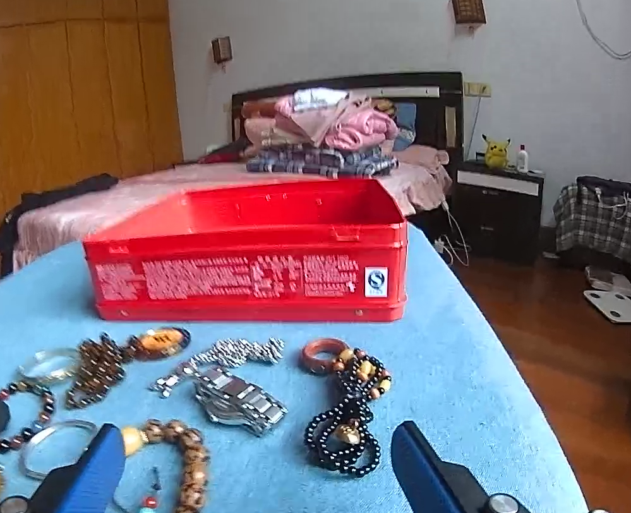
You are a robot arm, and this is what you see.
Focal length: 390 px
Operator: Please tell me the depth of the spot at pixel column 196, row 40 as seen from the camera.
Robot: Around 3296 millimetres.
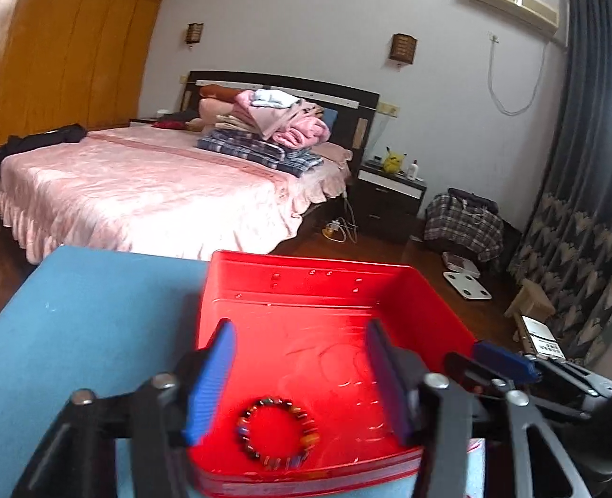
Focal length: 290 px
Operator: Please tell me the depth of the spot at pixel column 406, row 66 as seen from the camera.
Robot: Around 1914 millimetres.
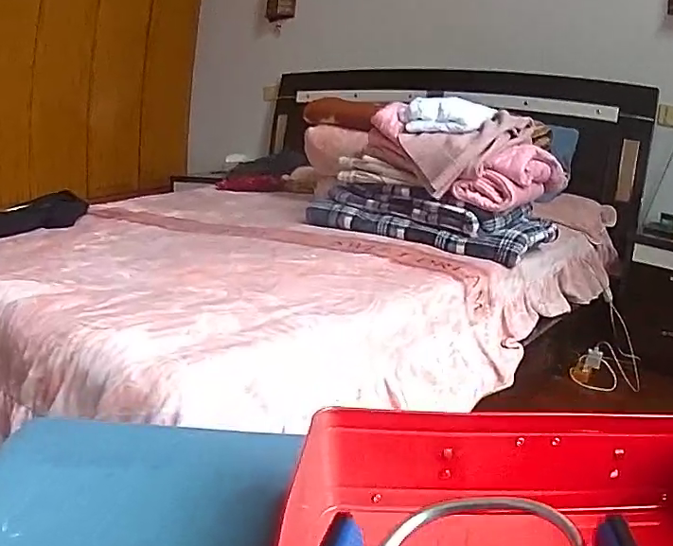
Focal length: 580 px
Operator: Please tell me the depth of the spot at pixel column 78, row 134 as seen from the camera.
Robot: Around 3122 millimetres.
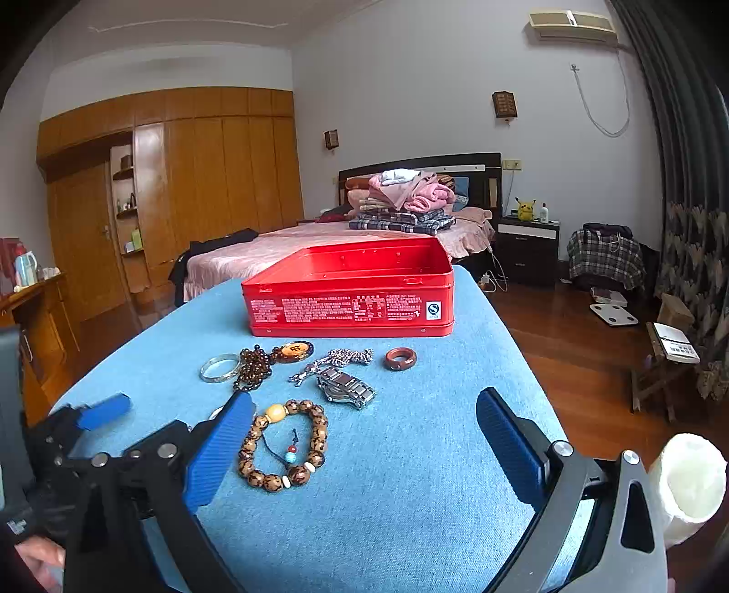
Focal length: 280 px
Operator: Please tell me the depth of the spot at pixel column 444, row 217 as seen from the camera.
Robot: Around 1510 millimetres.
